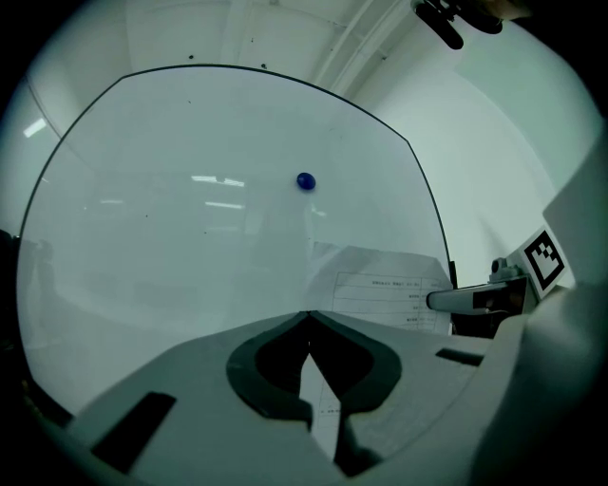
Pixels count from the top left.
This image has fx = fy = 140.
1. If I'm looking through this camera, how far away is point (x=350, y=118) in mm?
267
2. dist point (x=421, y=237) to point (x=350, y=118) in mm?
309
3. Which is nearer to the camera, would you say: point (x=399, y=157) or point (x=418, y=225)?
point (x=418, y=225)
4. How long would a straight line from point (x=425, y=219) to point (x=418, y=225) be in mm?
45
